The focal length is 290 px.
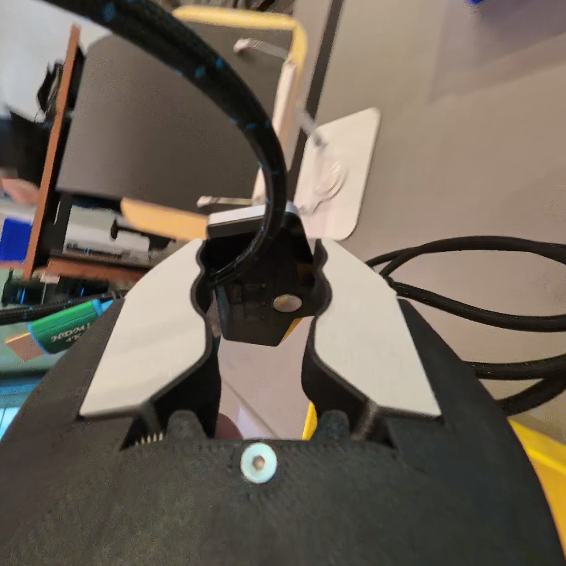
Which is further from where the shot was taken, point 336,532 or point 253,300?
point 253,300

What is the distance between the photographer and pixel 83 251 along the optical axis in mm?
3902

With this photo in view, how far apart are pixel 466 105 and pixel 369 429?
1.497 feet

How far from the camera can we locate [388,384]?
70 mm

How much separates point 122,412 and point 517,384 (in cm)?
37.5

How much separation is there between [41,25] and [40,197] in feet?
12.251

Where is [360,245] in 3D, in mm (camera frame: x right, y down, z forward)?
(122, -64, 472)

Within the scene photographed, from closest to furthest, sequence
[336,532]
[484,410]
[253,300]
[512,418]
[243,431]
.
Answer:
1. [336,532]
2. [484,410]
3. [253,300]
4. [512,418]
5. [243,431]

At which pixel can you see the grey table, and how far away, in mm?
[473, 108], 367 mm

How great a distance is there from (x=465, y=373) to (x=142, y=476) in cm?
7.2

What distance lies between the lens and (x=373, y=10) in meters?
0.501

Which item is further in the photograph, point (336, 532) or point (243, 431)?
point (243, 431)

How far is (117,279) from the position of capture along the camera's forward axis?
2444 millimetres

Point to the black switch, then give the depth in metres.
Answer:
(262,295), 0.137 metres

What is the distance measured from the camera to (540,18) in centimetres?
32.4

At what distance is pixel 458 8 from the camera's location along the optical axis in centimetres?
39.0

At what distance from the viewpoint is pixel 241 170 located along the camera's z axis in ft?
1.325

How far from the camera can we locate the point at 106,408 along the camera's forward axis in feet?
0.197

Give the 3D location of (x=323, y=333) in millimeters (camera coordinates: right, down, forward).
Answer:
(10, 13, 81)
